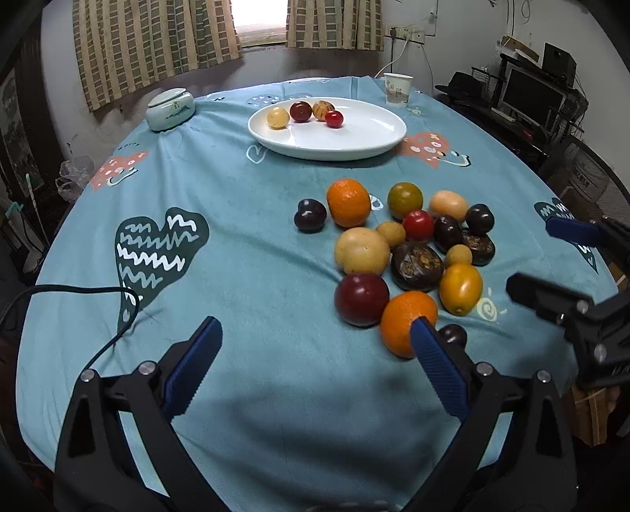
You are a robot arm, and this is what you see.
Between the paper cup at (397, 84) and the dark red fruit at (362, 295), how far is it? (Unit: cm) 52.7 cm
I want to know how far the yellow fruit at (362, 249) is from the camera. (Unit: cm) 18.0 cm
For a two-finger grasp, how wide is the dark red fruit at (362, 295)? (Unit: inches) 1.5 in
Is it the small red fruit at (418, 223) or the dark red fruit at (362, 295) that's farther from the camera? the small red fruit
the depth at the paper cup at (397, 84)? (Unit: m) 0.442 m
